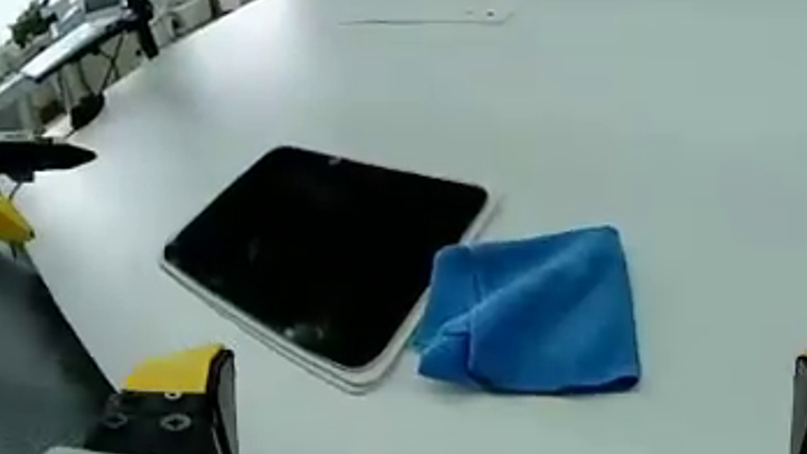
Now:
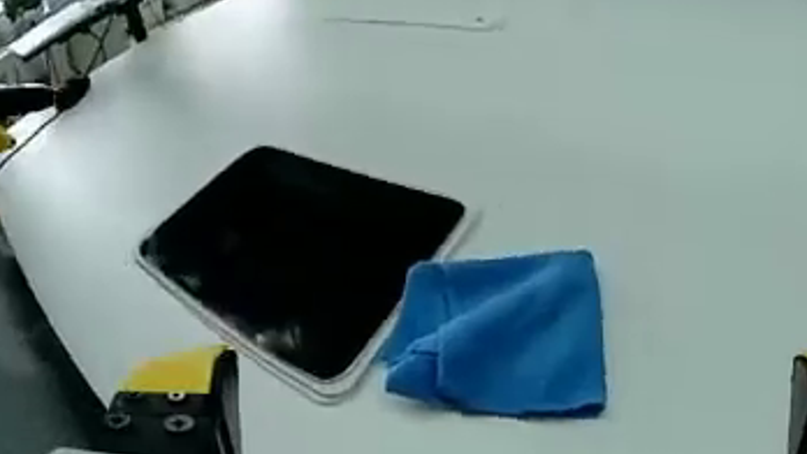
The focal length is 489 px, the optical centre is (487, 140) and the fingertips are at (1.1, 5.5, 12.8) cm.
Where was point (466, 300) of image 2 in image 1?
[496, 280]
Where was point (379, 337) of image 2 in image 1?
[409, 322]
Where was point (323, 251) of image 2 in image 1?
[349, 243]
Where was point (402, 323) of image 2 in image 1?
[432, 306]
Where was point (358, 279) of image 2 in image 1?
[385, 268]
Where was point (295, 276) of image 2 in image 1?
[322, 269]
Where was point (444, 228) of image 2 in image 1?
[468, 214]
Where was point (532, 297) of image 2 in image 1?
[560, 274]
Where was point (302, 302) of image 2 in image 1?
[329, 294]
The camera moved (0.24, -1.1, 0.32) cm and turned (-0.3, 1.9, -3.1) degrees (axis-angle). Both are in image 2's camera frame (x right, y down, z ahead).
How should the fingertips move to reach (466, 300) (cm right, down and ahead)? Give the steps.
In image 1: (496, 280)
Lens distortion: small
Without the rotation = (496, 280) rotated by (0.3, -1.9, 3.1) degrees = (472, 277)
Parallax in y = 277 - 300 = -23 px
Pixels from centre = 277 - 140 = 137 px
Depth = (focal length * move down - pixels from centre * move ahead) / parallax = (489 * (-1.1) - 137 * 0.32) / (-23) = (-537.9 - 43.84) / (-23) = -581.74 / (-23) = 25.3 cm
Right of the camera: about -1.1 cm
Down from the camera: about 8.6 cm
From the fingertips = (right, down, depth) - fingertips = (-1.1, 8.6, 25.3) - (1.1, 5.5, 12.8) = (-2.2, 3.1, 12.5) cm
Is that point where the fingertips would close? no
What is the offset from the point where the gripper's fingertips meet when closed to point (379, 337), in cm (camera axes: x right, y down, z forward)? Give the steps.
In image 1: (409, 322)
Lens distortion: too large to triangulate
Estimated depth: about 23.9 cm
Right of the camera: about -5.7 cm
Down from the camera: about 10.4 cm
From the fingertips = (right, down, depth) - fingertips = (-5.7, 10.4, 23.9) - (1.1, 5.5, 12.8) = (-6.8, 4.9, 11.1) cm
Is that point where the fingertips would close? no
